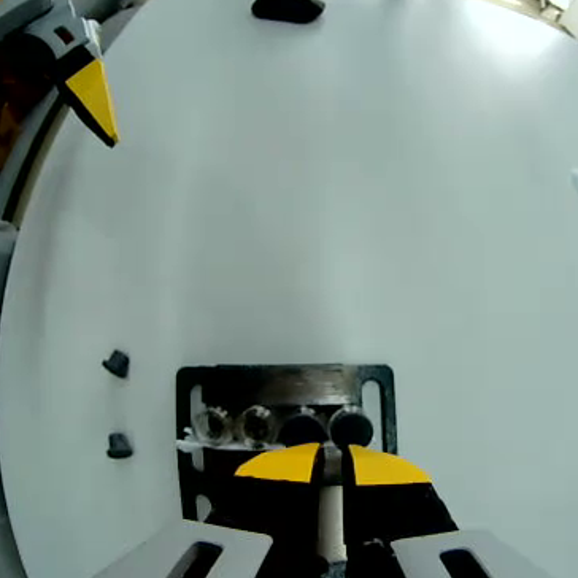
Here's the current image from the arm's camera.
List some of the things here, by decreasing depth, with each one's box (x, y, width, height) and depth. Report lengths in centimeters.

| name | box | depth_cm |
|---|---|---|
| black rubber stopper | [102, 349, 28, 29] | 19.0 |
| black rubber stopper | [106, 432, 27, 27] | 17.1 |
| black rubber stopper | [329, 411, 44, 37] | 14.0 |
| black rubber stopper | [278, 413, 51, 33] | 13.9 |

